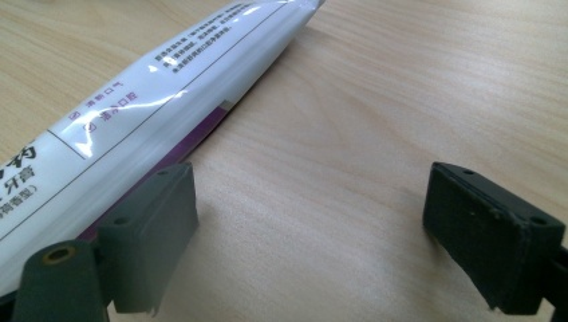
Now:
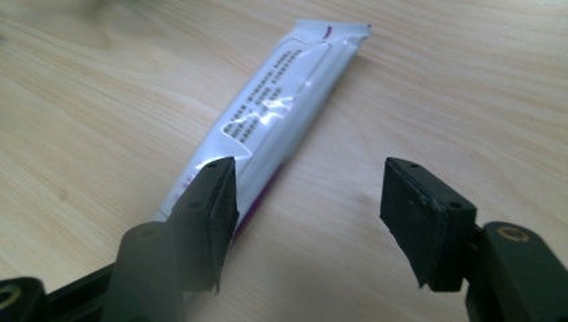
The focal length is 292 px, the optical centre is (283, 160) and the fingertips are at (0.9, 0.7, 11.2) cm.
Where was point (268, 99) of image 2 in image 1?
[213, 36]
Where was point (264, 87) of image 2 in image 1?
[211, 25]
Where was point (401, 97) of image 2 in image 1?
[358, 66]
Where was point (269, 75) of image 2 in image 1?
[219, 17]
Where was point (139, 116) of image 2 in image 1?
[66, 64]
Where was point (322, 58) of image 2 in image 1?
[275, 11]
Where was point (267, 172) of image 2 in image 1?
[201, 111]
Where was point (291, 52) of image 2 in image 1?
[244, 4]
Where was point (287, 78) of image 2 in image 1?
[236, 21]
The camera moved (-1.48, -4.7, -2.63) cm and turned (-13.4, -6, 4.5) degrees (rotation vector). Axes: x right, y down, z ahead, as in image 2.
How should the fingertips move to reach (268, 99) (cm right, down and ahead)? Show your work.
Same point in image 1: (213, 36)
Lens distortion: small
Corrected for the turn = (213, 36) rotated by (13.4, 6, -4.5) degrees = (224, -45)
Shift in y = -45 - 99 = -144 px
Pixels from centre = -45 - 160 = -205 px
Depth = (focal length × move down - pixels from centre × move ahead) / shift = (292 × (-4.7) - (-205) × (-2.63)) / (-144) = (-1372.4 - 539.15) / (-144) = -1911.55 / (-144) = 13.3 cm
Right of the camera = (x - centre x) × depth / focal length = (268 - 283) × 13.3 / 292 = -0.7 cm
Down from the camera = (y - centre y) × depth / focal length = (99 - 160) × 13.3 / 292 = -2.8 cm
Offset = (right, down, depth) - fingertips = (-0.7, -2.8, 13.3) - (0.9, 0.7, 11.2) = (-1.6, -3.5, 2.1) cm
Would the fingertips close on that exact spot? no
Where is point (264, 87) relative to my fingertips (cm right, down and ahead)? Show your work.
Same point in image 1: (211, 25)
Lens distortion: small
Corrected for the turn = (211, 25) rotated by (13.4, 6, -4.5) degrees = (220, -59)
Shift in y = -59 - 87 = -146 px
Pixels from centre = -59 - 160 = -219 px
Depth = (focal length × move down - pixels from centre × move ahead) / shift = (292 × (-4.7) - (-219) × (-2.63)) / (-146) = (-1372.4 - 575.97) / (-146) = -1948.37 / (-146) = 13.3 cm
Right of the camera = (x - centre x) × depth / focal length = (264 - 283) × 13.3 / 292 = -0.9 cm
Down from the camera = (y - centre y) × depth / focal length = (87 - 160) × 13.3 / 292 = -3.3 cm
Offset = (right, down, depth) - fingertips = (-0.9, -3.3, 13.3) - (0.9, 0.7, 11.2) = (-1.8, -4.0, 2.1) cm
Would the fingertips close on that exact spot? no
